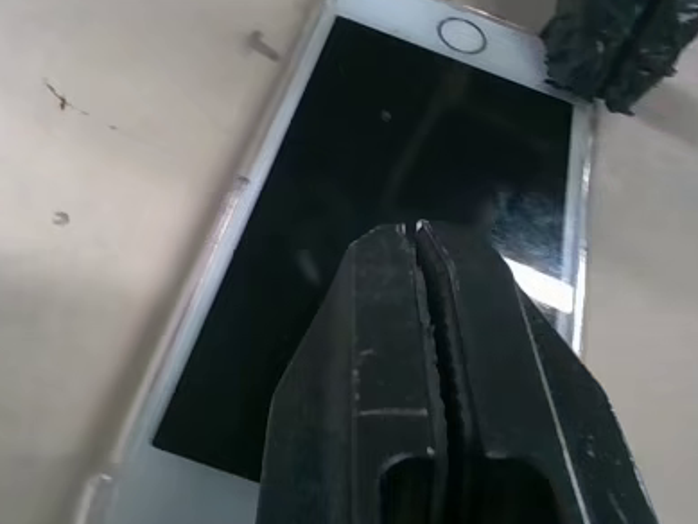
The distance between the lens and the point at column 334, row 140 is 0.119 m.
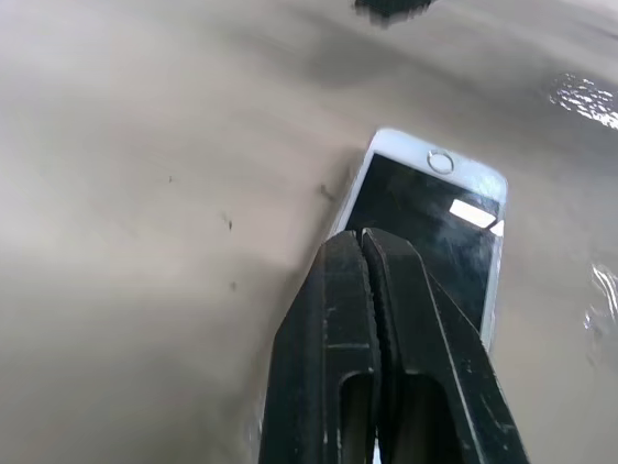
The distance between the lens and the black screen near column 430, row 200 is 0.146 m.
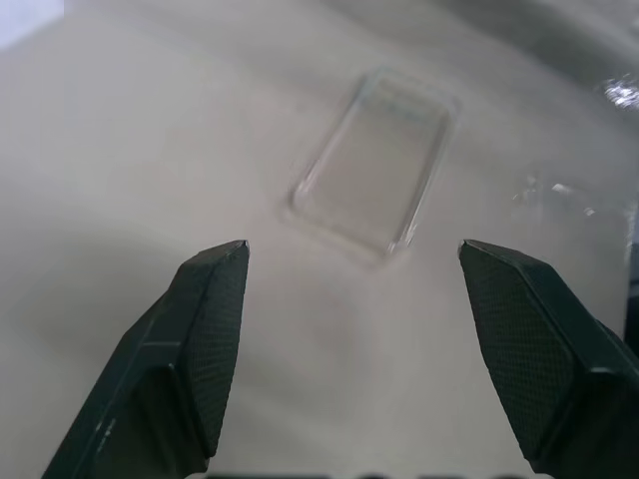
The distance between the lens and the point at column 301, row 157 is 0.203 m.
